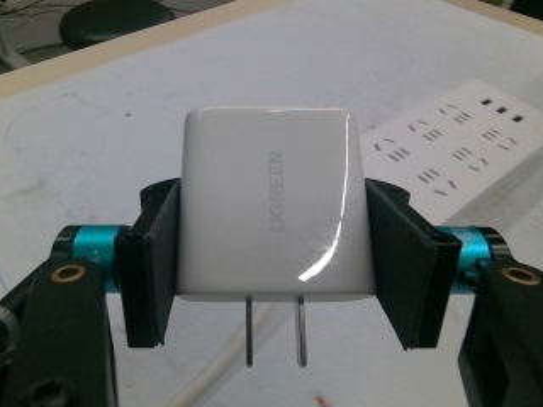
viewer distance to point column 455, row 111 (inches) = 13
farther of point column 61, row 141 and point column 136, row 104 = point column 136, row 104
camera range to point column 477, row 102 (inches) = 13
